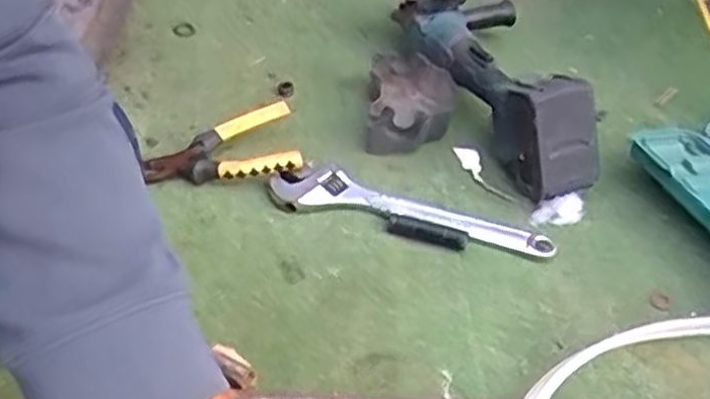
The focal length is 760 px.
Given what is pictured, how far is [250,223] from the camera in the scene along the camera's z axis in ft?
2.508

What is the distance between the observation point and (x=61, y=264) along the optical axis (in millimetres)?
338

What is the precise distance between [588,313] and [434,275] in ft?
0.484

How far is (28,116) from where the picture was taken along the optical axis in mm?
353

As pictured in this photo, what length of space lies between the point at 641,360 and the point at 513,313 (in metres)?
0.119

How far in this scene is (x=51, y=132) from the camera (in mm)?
352

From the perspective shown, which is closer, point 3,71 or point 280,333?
point 3,71

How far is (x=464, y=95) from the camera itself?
0.956 meters

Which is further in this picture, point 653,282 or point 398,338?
point 653,282

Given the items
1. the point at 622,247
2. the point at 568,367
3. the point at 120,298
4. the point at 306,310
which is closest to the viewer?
the point at 120,298

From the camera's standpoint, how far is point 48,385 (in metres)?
0.335

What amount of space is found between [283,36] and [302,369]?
0.573m

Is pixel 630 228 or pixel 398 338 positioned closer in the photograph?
pixel 398 338

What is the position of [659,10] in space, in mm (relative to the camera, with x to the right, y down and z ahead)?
(479, -298, 1173)

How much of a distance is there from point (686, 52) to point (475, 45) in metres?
0.381

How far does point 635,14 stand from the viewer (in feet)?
3.627

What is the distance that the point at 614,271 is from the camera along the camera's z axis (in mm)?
742

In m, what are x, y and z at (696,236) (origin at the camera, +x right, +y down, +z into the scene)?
(0.351, 0.038, 0.761)

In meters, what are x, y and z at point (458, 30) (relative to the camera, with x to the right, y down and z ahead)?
(0.135, -0.219, 0.982)

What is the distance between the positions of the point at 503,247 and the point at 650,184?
194 millimetres

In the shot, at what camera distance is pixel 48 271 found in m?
0.337

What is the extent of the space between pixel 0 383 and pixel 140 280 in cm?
33.4

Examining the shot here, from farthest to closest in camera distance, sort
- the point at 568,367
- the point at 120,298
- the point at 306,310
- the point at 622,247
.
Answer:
the point at 622,247 > the point at 306,310 > the point at 568,367 > the point at 120,298
